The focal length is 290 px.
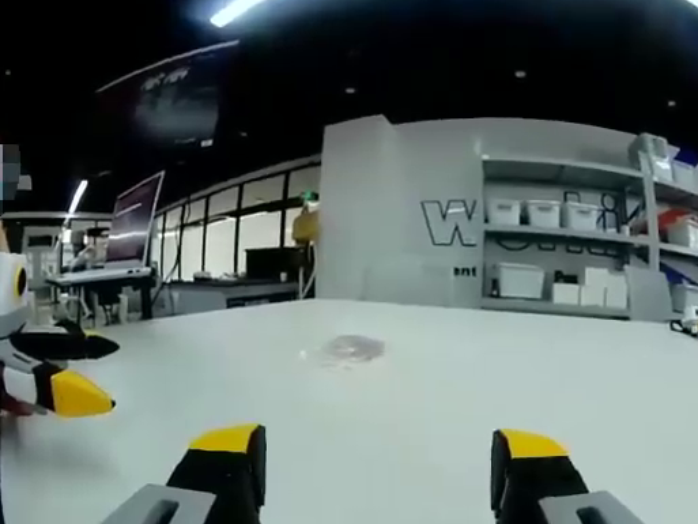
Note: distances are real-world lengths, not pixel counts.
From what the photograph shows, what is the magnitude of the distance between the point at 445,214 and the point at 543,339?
7.783 ft

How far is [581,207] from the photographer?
1.724m

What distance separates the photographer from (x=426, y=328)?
0.621 metres

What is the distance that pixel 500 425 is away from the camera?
0.631 ft

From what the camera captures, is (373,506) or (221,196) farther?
(221,196)

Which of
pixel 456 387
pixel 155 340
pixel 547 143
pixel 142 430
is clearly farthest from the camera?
pixel 547 143

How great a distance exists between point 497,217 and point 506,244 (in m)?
0.517

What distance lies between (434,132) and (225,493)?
322.7 cm

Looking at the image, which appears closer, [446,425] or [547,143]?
[446,425]

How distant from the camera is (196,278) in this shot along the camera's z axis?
2898mm

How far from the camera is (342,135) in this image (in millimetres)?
3069

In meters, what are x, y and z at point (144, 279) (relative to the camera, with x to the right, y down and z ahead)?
(-0.552, 0.026, 0.634)

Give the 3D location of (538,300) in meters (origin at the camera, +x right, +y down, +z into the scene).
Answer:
(1.496, 0.262, 1.919)

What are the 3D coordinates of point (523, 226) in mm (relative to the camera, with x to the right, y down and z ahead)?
(1308, -309, 1898)

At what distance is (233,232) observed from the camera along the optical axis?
4.602 m

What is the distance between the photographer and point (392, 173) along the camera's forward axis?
2906mm

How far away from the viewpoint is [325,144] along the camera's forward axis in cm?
314.1

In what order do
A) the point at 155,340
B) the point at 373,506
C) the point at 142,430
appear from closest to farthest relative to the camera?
the point at 373,506 < the point at 142,430 < the point at 155,340

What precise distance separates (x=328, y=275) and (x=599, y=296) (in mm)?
2596

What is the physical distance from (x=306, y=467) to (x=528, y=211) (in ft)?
7.870

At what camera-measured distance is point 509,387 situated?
0.271 m

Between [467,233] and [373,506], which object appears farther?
[467,233]

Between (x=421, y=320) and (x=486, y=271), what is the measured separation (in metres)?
1.938
